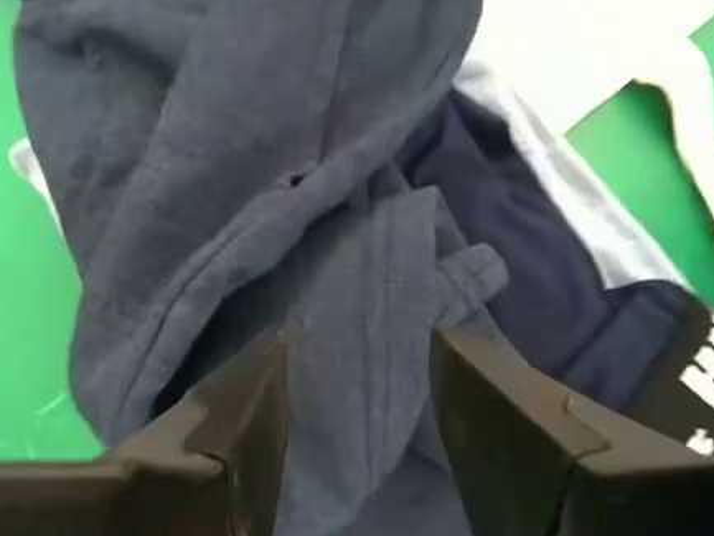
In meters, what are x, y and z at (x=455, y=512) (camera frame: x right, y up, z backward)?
(0.032, -0.082, -0.182)

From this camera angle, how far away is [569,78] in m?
0.338

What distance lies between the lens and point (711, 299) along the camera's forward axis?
32.8 centimetres

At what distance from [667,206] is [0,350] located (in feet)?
1.277

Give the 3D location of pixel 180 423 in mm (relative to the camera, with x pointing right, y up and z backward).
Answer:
(-22, -19, -64)

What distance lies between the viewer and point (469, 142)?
224 millimetres

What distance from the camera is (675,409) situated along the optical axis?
0.637ft

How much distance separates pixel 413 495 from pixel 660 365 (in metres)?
0.099

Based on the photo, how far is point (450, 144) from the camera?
218 millimetres

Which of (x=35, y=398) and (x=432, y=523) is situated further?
(x=35, y=398)

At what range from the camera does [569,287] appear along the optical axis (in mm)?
209

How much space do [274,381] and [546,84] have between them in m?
0.312

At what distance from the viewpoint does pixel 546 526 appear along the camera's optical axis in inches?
2.65

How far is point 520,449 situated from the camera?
73mm

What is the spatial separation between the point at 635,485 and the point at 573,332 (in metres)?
0.156

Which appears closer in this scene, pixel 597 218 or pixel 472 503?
pixel 472 503

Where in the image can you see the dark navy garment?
(357,325)

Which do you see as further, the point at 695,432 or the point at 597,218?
the point at 597,218
